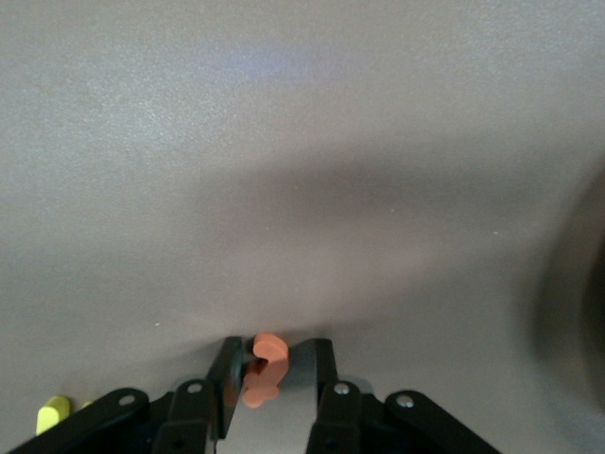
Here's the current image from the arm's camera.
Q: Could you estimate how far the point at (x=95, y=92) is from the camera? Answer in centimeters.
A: 14 cm
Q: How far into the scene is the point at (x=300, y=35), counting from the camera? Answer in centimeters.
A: 13 cm
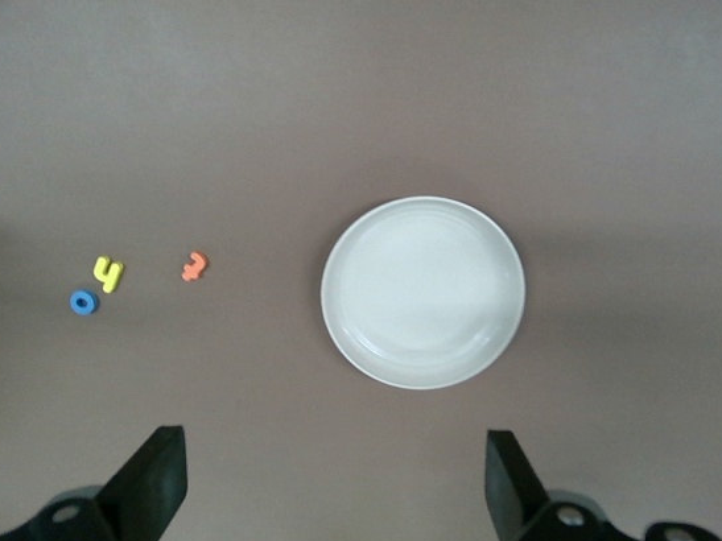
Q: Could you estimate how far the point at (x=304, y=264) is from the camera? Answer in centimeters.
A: 52 cm
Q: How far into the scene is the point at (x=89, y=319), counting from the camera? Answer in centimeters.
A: 55 cm
